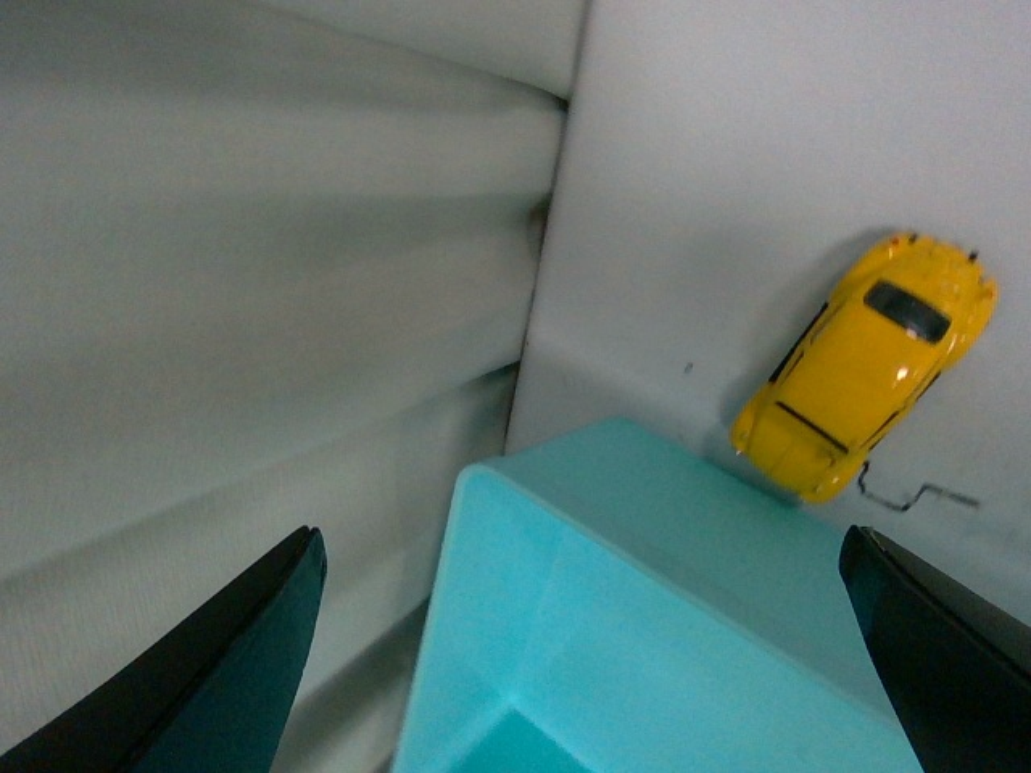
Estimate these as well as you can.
To grasp the toy located at (910, 306), the gripper must open about 4 cm.
The object referred to as the toy located at (910, 306) is roughly 10 cm long.
Comparing the toy located at (910, 306) and the turquoise bin located at (629, 667), the smaller distance from the camera belongs to the toy.
